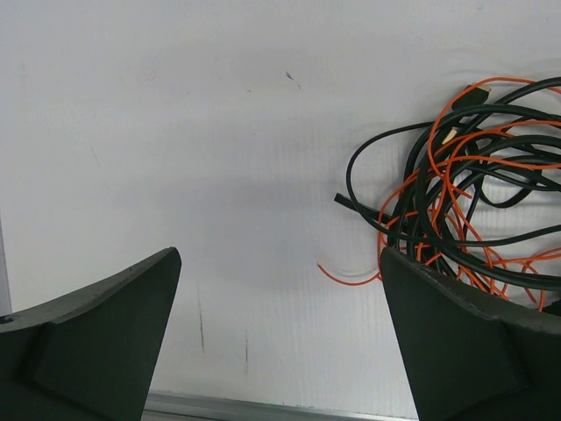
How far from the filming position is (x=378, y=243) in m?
0.258

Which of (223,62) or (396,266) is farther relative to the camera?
(223,62)

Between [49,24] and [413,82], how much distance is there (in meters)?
0.311

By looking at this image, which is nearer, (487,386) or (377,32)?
(487,386)

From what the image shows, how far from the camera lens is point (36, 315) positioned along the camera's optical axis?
0.253ft

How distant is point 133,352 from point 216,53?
23.7 cm

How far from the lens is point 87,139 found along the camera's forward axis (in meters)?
0.304

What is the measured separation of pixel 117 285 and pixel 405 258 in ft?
0.316

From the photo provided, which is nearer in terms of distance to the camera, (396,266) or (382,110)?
(396,266)

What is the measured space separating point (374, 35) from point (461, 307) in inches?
8.69

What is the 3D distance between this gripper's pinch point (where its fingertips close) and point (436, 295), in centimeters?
7.0

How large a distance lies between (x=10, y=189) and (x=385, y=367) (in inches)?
14.96

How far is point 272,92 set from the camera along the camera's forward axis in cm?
26.4

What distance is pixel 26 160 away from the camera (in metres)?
0.321

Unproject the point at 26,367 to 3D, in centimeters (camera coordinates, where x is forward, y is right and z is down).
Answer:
(6.2, -4.7, 2.8)

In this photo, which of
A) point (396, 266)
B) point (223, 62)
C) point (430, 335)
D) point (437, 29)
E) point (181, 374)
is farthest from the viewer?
point (181, 374)

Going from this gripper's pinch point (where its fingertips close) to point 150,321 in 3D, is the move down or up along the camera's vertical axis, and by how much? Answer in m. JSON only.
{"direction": "down", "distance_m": 0.019}

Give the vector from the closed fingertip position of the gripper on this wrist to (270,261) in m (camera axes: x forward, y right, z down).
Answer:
(0.131, -0.008, 0.020)

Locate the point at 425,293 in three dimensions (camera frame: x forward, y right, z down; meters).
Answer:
(0.104, 0.043, 0.023)

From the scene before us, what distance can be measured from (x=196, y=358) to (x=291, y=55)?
0.267 metres

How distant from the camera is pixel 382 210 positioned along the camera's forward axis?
0.814ft

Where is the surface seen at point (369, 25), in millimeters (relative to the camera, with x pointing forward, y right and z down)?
(243, 62, -135)

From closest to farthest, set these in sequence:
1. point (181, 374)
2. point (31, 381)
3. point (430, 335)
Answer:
point (31, 381), point (430, 335), point (181, 374)

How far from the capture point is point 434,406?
98 mm

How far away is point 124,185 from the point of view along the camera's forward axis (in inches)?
11.88

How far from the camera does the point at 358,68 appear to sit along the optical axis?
0.248m

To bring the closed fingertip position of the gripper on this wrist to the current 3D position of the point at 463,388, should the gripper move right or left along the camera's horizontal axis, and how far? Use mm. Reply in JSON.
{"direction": "right", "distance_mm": 45}
